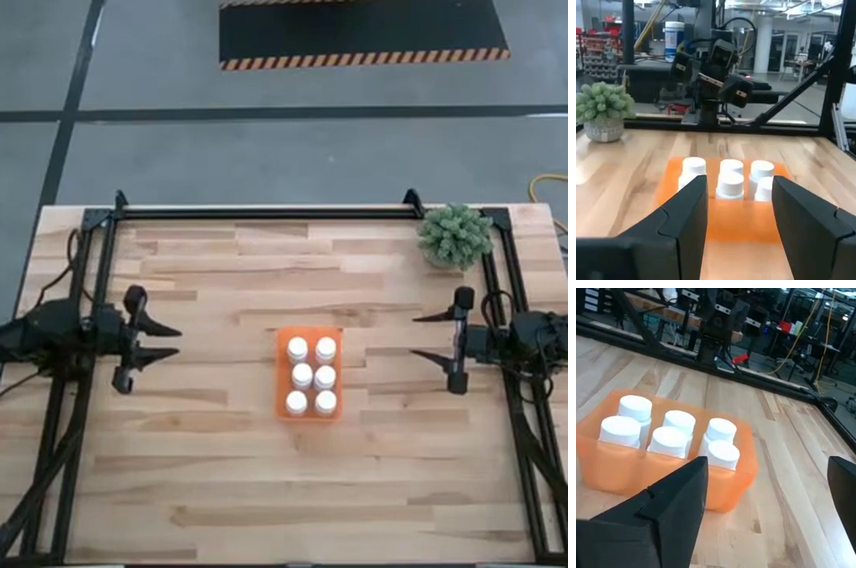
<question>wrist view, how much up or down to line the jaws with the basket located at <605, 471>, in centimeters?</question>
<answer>Down by 7.0cm.</answer>
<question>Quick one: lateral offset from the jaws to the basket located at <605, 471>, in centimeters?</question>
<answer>Left by 15.0cm.</answer>
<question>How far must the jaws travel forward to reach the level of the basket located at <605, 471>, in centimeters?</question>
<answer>11.7cm.</answer>
